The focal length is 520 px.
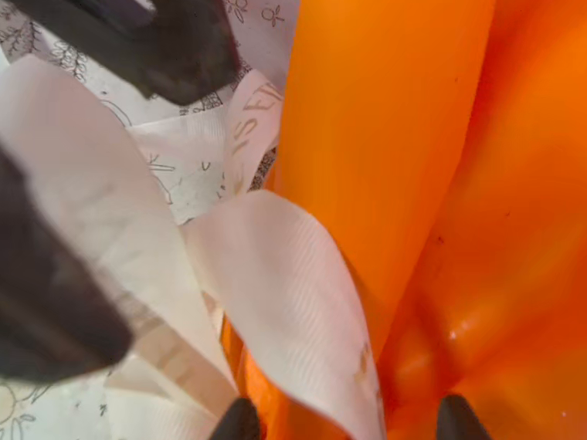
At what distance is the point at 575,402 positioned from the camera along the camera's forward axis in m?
0.12

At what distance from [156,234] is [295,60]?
0.153ft

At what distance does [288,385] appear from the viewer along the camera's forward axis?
8.5cm

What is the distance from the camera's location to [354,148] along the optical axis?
0.290ft

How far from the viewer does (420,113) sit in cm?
8.8

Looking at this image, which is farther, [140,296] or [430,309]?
[430,309]

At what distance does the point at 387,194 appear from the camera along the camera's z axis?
3.69 inches

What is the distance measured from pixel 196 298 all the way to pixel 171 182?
0.09 m

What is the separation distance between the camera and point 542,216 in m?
0.14

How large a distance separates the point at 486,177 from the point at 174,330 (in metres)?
0.08

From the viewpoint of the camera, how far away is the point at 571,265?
138 millimetres

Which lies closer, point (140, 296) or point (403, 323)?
point (140, 296)

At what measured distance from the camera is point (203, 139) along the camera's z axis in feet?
0.67

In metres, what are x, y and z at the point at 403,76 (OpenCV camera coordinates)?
(0.019, -0.023, 0.083)

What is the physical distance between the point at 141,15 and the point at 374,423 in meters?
0.07

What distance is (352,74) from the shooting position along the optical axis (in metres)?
0.08

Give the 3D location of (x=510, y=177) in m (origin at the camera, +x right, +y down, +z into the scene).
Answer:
(0.059, -0.011, 0.135)

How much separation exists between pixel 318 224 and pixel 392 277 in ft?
0.07

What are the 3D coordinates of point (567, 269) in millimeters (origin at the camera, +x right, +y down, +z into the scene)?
(75, 12, 139)

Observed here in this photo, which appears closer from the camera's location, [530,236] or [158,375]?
[158,375]

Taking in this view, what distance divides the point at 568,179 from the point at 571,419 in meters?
0.06
